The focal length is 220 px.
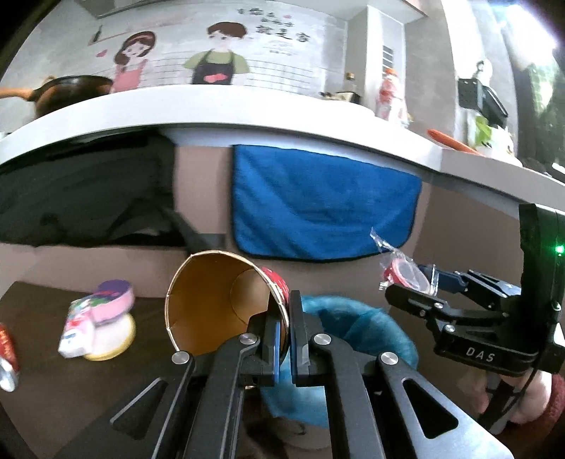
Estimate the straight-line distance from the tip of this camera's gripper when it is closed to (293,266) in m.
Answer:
0.24

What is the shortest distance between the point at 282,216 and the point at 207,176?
0.12 meters

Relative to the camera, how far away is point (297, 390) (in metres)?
0.22

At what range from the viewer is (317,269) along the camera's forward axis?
1.278ft

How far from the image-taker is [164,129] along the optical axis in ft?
0.80

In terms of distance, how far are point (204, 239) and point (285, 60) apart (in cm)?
83.8

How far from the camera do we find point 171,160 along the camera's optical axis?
0.831ft

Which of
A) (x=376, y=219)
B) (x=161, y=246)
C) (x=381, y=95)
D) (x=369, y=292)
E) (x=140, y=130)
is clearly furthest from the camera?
(x=381, y=95)

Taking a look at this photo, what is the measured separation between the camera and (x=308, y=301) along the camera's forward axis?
1.255 ft

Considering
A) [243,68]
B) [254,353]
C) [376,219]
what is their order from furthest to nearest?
[243,68], [376,219], [254,353]

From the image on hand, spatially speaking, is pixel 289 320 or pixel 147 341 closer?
pixel 289 320

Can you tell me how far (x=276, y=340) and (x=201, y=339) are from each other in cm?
6.7

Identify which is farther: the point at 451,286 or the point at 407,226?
the point at 407,226

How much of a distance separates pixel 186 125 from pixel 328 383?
0.995 ft

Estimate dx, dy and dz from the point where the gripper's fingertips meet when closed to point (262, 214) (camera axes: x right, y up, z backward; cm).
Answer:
(-2.9, 6.9, -17.6)

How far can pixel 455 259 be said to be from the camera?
0.34 meters

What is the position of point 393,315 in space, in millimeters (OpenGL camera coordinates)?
(293, -205, -499)

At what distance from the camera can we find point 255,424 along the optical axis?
192mm

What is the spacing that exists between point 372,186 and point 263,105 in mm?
219

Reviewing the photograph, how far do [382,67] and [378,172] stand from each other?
0.66 meters

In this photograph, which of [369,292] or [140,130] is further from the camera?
[369,292]

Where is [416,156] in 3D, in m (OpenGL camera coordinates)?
(0.243, 0.150, -0.323)

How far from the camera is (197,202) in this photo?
0.958 feet

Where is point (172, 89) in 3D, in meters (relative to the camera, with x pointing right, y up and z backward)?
(-0.140, 0.187, -0.199)

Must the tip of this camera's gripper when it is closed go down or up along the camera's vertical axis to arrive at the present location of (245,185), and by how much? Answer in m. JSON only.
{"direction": "up", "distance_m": 0.106}

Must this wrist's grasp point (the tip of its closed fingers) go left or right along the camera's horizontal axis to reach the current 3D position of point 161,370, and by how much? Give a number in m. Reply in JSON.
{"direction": "left", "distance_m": 0.042}

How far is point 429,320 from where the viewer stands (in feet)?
0.40
